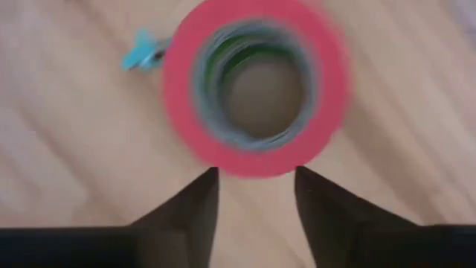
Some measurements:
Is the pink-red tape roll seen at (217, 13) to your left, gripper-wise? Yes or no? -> yes
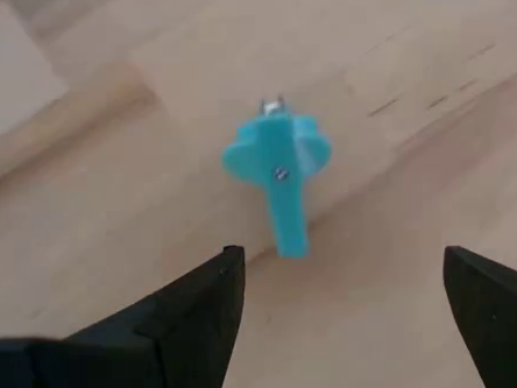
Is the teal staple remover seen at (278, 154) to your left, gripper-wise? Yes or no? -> yes
